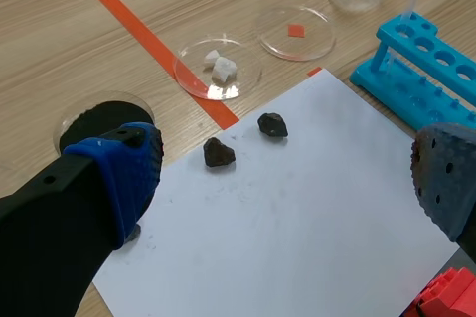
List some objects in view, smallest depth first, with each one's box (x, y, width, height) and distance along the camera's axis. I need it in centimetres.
- dark rock: [203, 137, 33, 30], 33.3 cm
- dark rock: [257, 113, 31, 24], 35.5 cm
- dark rock: [59, 101, 95, 51], 36.7 cm
- clear petri dish: [53, 90, 102, 64], 36.9 cm
- white rock: [212, 57, 25, 26], 39.8 cm
- white rock: [204, 50, 17, 18], 40.6 cm
- clear petri dish: [174, 34, 88, 66], 40.9 cm
- clear petri dish: [256, 6, 80, 56], 45.7 cm
- red plastic square: [288, 24, 17, 14], 46.1 cm

